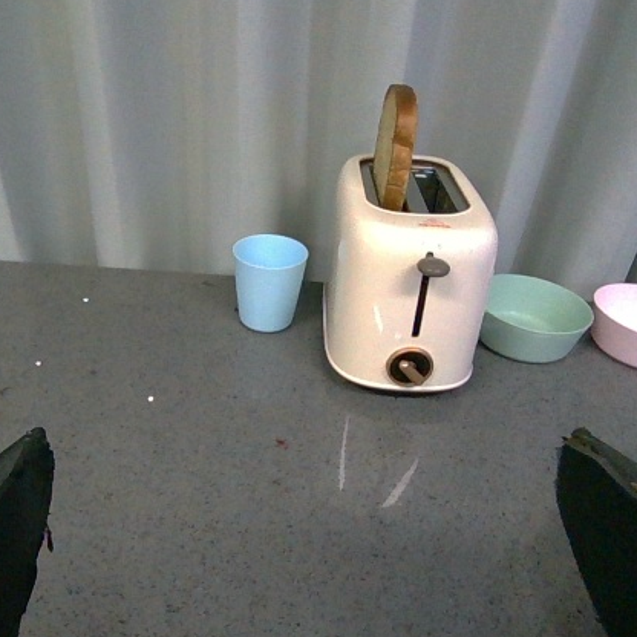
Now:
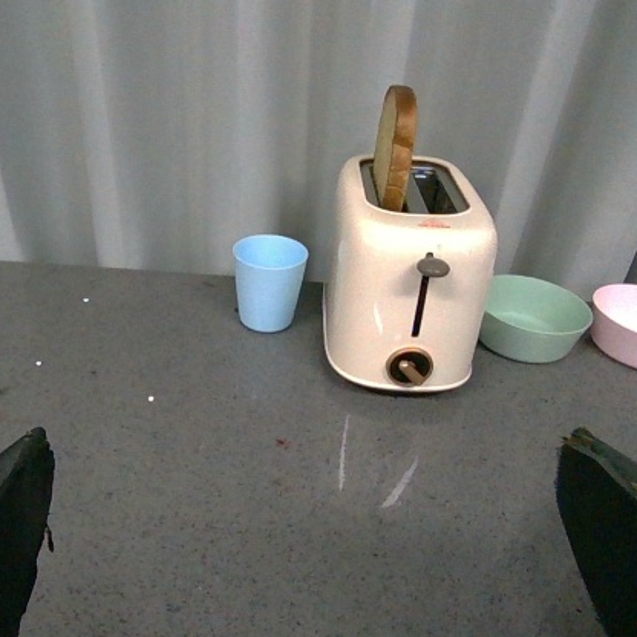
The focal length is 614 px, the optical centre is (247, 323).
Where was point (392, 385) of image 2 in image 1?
[393, 385]
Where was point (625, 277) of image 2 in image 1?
[626, 277]
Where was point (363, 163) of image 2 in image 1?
[363, 162]
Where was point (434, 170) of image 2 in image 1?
[434, 170]
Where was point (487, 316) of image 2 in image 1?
[488, 315]
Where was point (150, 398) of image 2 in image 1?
[150, 399]
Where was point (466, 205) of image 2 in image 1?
[466, 205]
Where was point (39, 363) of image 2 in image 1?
[38, 363]
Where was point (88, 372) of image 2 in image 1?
[87, 372]
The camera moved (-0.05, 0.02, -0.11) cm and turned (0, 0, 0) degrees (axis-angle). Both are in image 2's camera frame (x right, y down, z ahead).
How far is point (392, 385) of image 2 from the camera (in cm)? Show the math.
Match in image 1: (393, 385)
Lens distortion: small
Without the rotation = (393, 385) rotated by (0, 0, 0) degrees = (393, 385)
Disparity in x = 393 - 392 = 1 px, too small to triangulate
Depth by eye ≈ 54.8 cm
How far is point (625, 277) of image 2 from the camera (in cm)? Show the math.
Match in image 1: (626, 277)
Lens distortion: small
Without the rotation = (626, 277) rotated by (0, 0, 0) degrees = (626, 277)
Disparity in x = 626 - 625 = 1 px, too small to triangulate
Depth by eye ≈ 74.5 cm
